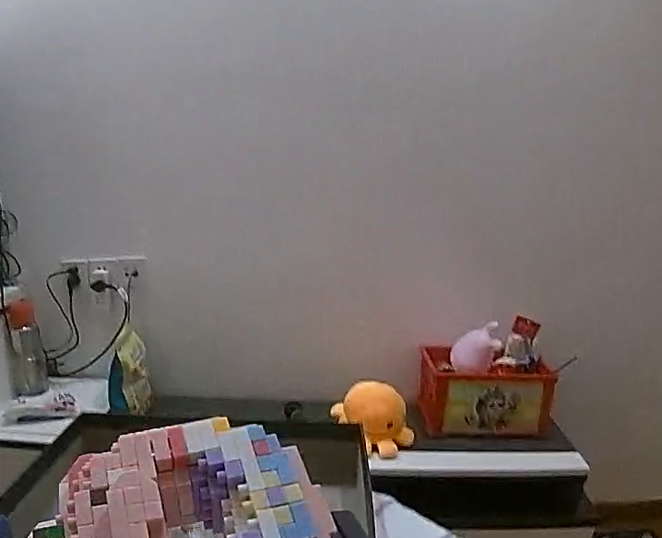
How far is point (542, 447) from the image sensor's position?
1251mm

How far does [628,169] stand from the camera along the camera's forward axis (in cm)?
145.5

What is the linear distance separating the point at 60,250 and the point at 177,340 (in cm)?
41.0

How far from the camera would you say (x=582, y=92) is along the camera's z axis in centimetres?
142.4

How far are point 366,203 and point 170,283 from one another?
1.808 ft

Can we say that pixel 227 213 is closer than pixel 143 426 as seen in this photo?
No

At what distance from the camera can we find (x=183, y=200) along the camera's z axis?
4.659 ft

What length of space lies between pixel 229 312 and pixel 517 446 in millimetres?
804

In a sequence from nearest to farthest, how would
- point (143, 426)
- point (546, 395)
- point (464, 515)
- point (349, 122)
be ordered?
1. point (143, 426)
2. point (464, 515)
3. point (546, 395)
4. point (349, 122)

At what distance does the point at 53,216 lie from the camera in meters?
1.41

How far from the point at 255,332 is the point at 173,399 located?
290mm

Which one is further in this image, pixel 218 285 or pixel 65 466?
pixel 218 285

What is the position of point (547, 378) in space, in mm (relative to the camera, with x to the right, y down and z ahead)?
(535, 232, 1295)

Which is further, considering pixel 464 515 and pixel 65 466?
pixel 464 515

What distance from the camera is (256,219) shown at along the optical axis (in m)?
1.44

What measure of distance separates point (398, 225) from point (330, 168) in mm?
220

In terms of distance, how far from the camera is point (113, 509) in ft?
0.27

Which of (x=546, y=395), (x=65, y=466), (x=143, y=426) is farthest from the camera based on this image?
(x=546, y=395)

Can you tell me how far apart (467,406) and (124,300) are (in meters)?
0.91

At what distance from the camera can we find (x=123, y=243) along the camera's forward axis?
1.43 metres

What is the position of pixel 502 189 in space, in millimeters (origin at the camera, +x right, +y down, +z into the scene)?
(458, -218, 1450)

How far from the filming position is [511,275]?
1482mm

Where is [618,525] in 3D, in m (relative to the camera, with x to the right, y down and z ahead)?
(0.992, 0.734, 1.547)
